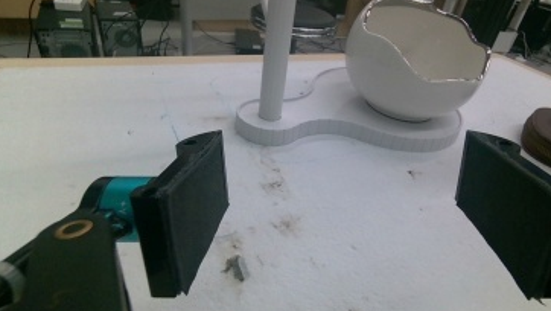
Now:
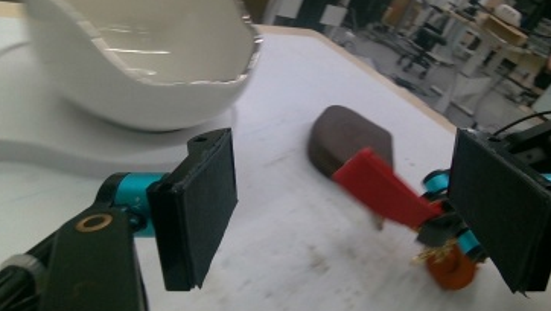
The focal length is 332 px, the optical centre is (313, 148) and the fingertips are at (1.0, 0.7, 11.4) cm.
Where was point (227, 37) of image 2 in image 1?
[460, 54]
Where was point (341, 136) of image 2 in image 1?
out of view
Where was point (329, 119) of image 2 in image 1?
[541, 117]
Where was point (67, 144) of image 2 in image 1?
[369, 124]
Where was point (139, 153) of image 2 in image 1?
[408, 132]
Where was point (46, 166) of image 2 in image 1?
[356, 138]
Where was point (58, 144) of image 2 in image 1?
[366, 124]
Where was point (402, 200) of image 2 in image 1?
out of view
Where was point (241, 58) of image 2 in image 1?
[476, 66]
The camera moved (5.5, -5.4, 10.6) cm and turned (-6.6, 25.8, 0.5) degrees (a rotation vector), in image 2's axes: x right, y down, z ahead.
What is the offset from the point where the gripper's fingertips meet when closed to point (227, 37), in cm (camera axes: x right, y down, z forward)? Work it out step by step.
In image 1: (460, 54)
Lens distortion: small
With the camera's turn undone = (460, 54) rotated by (6.6, -25.8, -0.5) degrees = (303, 20)
Disparity in x = 303 - 227 = 76 px
Pixels from centre = 303 - 313 = -10 px
Depth = (focal length * move right - pixels from centre * move ahead) / disparity = (332 * 5.5 - (-10) * 10.6) / 76 = (1826 - (-106)) / 76 = 1932 / 76 = 25.4 cm
Right of the camera = (x - centre x) * depth / focal length = (227 - 313) * 25.4 / 332 = -6.6 cm
Down from the camera = (y - centre y) * depth / focal length = (37 - 148) * 25.4 / 332 = -8.5 cm
From the fingertips = (right, down, depth) - fingertips = (-6.6, -8.5, 25.4) - (1.0, 0.7, 11.4) = (-7.6, -9.2, 14.0) cm
Between the fingers? no
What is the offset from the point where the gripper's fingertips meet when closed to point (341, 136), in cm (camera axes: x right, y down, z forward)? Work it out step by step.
In image 1: out of view, so can't triangulate
Depth by eye: about 31.2 cm
Right of the camera = (x - centre x) * depth / focal length = (341 - 313) * 31.2 / 332 = 2.6 cm
Down from the camera = (y - centre y) * depth / focal length = (136 - 148) * 31.2 / 332 = -1.1 cm
From the fingertips = (right, down, depth) - fingertips = (2.6, -1.1, 31.2) - (1.0, 0.7, 11.4) = (1.6, -1.8, 19.8) cm
Between the fingers? no
